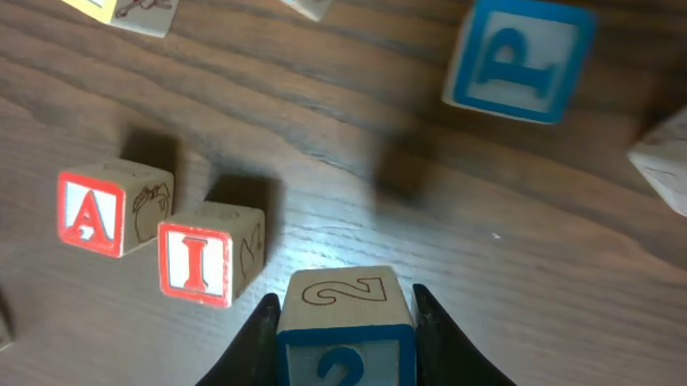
Query: Is the spot at (219, 103) more distant from the camera than 300 millimetres? (Y/N)
Result: N.
Query: Estimate how far the spot at (32, 168) lies from the spot at (205, 87) in the physical scene. Don't use digits.
Result: One hundred three millimetres.
Query: Say the depth of the spot at (290, 240). Don't use digits.
Result: One hundred fifty-six millimetres.
Query: Depth estimate for the spot at (99, 337), please. Don't use digits.
Result: One hundred ninety millimetres.
Query: depth check: the spot at (205, 87) vs the spot at (518, 61), which is farther
Result: The spot at (205, 87).
Query: Is the spot at (32, 168) in excess of 80 millimetres from the lens? (Y/N)
Result: Y.
Query: Determine whether the spot at (557, 199) is located at a distance greater than 310 millimetres from the camera. (Y/N)
Result: N.
